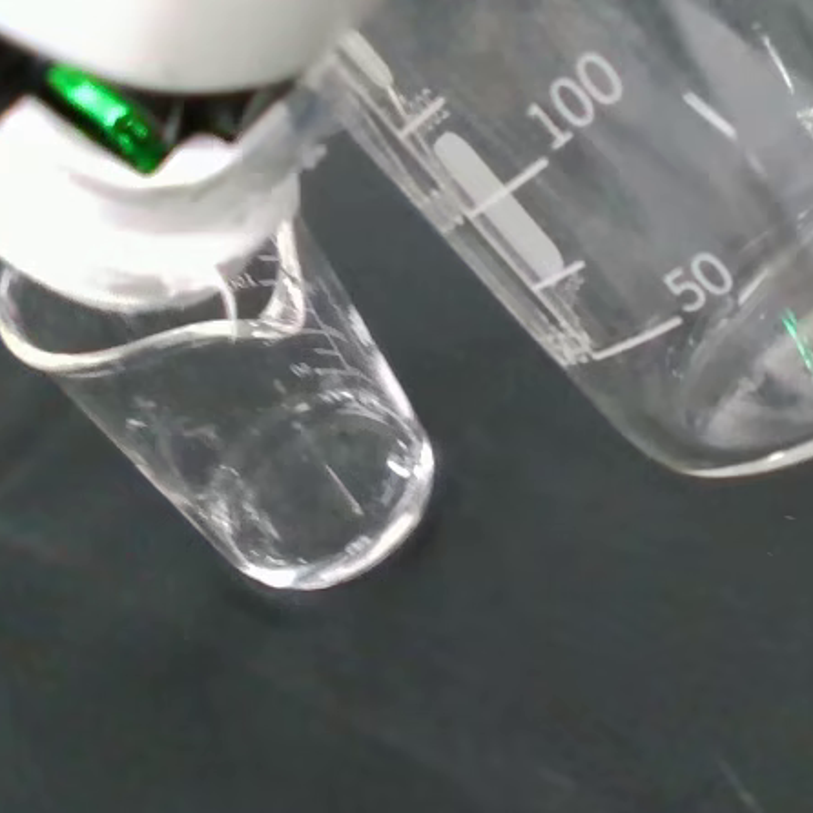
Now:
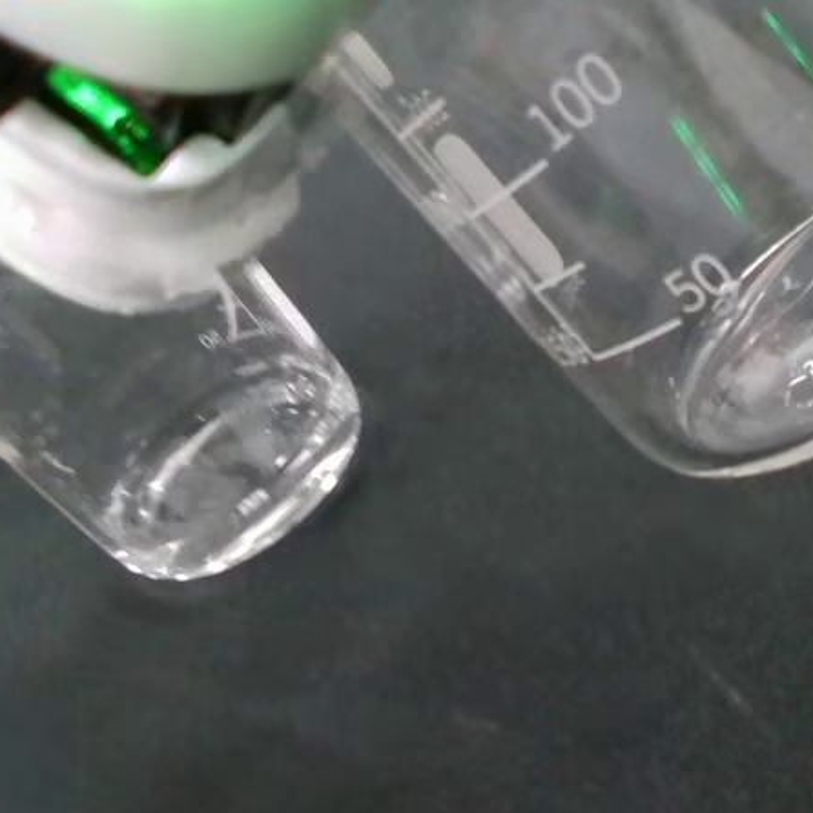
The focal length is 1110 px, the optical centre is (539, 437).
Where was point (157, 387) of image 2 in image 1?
[303, 460]
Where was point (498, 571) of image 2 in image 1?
[564, 649]
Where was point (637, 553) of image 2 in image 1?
[674, 661]
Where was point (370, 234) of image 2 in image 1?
[418, 250]
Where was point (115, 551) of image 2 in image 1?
[232, 556]
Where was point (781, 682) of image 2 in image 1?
[776, 792]
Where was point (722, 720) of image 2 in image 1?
out of view
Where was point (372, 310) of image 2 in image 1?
[429, 344]
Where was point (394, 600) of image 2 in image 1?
[480, 654]
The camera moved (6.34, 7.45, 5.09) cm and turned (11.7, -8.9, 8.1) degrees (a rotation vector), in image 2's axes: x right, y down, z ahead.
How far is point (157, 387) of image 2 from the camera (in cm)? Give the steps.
Same point in image 1: (303, 460)
Lens distortion: small
With the camera's turn undone = (303, 460) rotated by (-11.7, 8.9, -8.1) degrees = (497, 709)
Shift in x = 497 − 157 = 340 px
Pixels from centre = 497 − 539 = -42 px
Depth = (focal length × move right − pixels from centre × move ahead) ÷ shift = (1110 × 6.34 − (-42) × 5.09) ÷ 340 = (7037.4 − (-213.78)) ÷ 340 = 7251.18 ÷ 340 = 21.3 cm
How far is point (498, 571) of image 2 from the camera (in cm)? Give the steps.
Same point in image 1: (564, 649)
Lens distortion: small
With the camera's turn undone = (564, 649) rotated by (-11.7, 8.9, -8.1) degrees = (795, 884)
Shift in y = 884 − 571 = 313 px
Pixels from centre = 884 − 437 = 447 px
Depth = (focal length × move down − pixels from centre × move ahead) ÷ shift = (1110 × 7.45 − 447 × 5.09) ÷ 313 = (8269.5 − 2275.23) ÷ 313 = 5994.27 ÷ 313 = 19.2 cm
